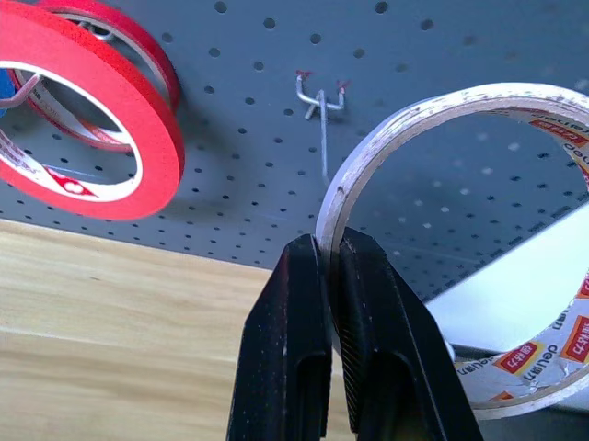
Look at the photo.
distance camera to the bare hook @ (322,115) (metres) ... 0.234
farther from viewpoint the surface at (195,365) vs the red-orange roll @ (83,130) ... surface at (195,365)
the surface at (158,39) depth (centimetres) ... 19.5
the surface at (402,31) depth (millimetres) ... 191
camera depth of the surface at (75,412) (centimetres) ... 28.1
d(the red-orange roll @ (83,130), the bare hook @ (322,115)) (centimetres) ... 15.7
